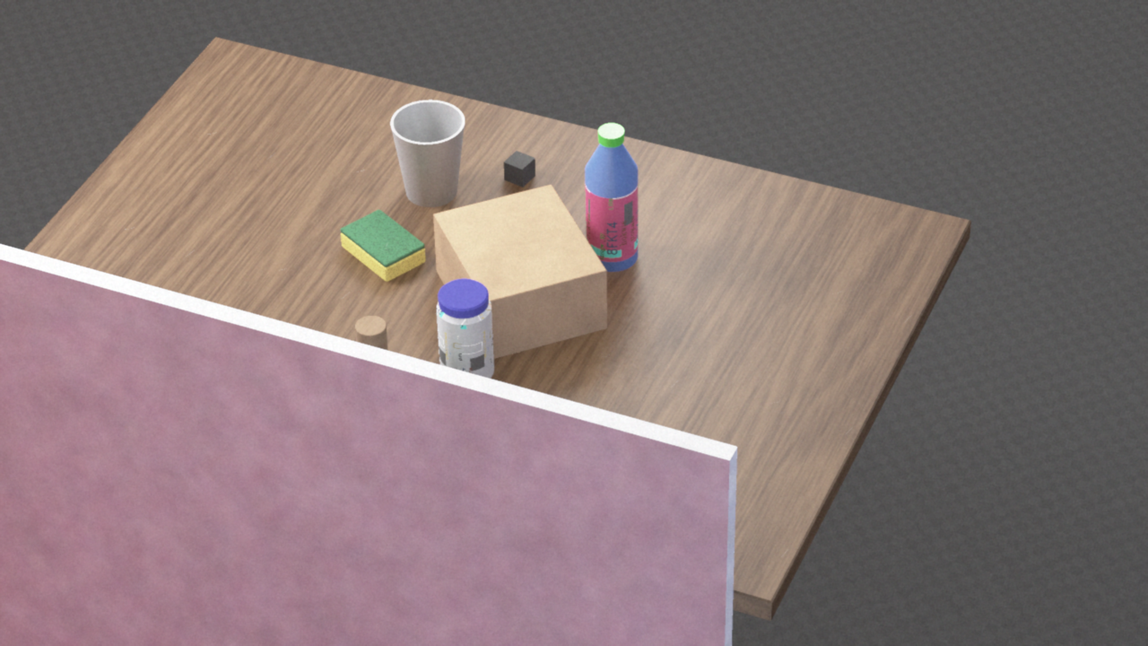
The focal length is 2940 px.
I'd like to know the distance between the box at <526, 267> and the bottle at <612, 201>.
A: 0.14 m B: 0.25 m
A
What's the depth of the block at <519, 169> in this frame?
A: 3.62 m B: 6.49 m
A
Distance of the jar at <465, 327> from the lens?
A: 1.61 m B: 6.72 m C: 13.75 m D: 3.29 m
D
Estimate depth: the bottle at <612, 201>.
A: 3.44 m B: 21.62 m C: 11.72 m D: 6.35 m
A
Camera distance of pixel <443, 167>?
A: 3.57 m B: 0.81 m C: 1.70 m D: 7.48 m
A
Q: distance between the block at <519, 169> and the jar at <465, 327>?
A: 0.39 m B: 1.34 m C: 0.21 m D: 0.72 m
A
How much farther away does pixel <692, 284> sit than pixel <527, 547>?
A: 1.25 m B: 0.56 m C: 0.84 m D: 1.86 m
B
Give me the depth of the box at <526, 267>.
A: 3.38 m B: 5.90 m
A
